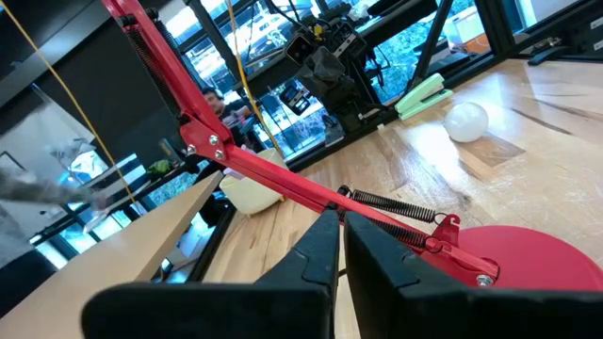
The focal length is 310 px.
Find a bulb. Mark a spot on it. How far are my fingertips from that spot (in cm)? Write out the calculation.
Where the fingertips would meet: at (332, 225), depth ~ 11.0 cm
Bulb: at (465, 121), depth ~ 44.9 cm
Ahead = object depth - fingertip depth = 44.9 - 11.0 = 33.9 cm
Right of the fingertips ~ 22.9 cm
Down from the fingertips ~ -9.6 cm
Straight-line distance = sqrt(ahead**2 + right**2 + down**2) = sqrt(33.9**2 + 22.9**2 + (-9.6)**2) = 42.0 cm
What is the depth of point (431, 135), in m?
0.554
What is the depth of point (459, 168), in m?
0.425
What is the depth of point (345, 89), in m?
0.706
